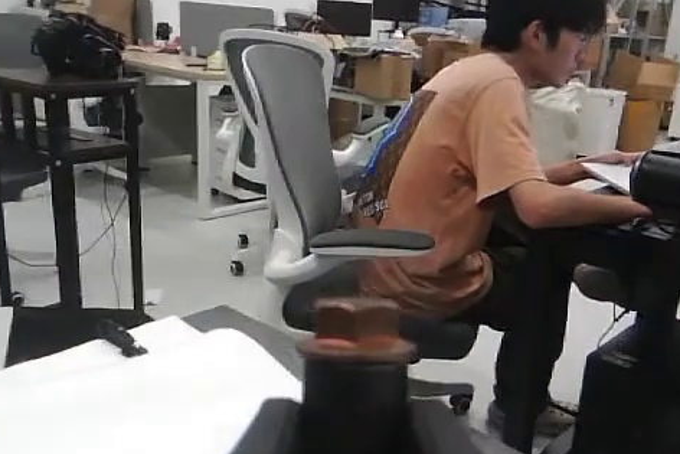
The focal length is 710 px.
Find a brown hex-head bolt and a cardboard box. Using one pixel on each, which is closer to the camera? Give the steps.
Brown hex-head bolt: at (355, 326), depth ≈ 11.4 cm
Cardboard box: at (649, 78), depth ≈ 580.6 cm
Comparison: 11.4 < 580.6
Closer: brown hex-head bolt
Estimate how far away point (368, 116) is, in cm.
353.7
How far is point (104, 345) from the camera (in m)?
0.73
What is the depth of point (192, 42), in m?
3.92
